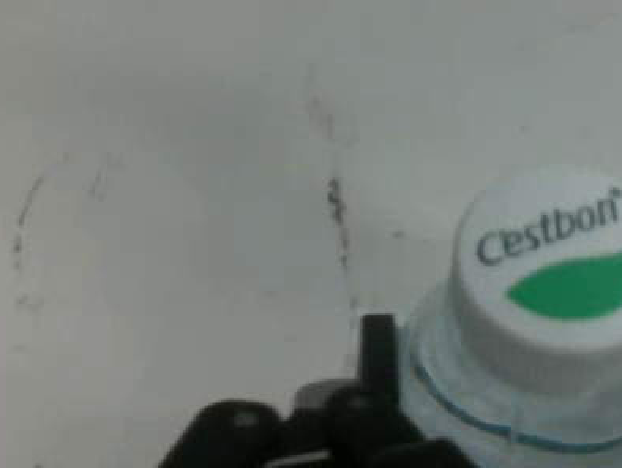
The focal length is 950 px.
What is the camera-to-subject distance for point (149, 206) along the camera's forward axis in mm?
363

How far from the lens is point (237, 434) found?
0.129 meters

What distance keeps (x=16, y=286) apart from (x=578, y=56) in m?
0.237

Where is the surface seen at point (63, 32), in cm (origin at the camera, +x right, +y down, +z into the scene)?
(-10.3, -8.5, 40.5)

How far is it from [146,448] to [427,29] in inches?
7.96

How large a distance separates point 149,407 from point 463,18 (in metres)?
0.204

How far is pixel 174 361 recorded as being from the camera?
0.333m

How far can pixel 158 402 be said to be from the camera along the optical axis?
326 millimetres

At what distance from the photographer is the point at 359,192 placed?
362 millimetres

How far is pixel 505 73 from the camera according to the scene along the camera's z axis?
0.385 metres

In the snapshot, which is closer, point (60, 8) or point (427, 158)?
point (427, 158)

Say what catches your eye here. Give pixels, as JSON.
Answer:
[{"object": "cap", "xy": [569, 260]}]

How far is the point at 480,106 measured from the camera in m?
0.377

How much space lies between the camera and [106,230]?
35.9 cm

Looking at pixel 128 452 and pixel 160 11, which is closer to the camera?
pixel 128 452

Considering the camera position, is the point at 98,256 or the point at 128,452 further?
the point at 98,256

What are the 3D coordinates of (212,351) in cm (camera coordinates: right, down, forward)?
(-3.4, 4.0, 33.4)
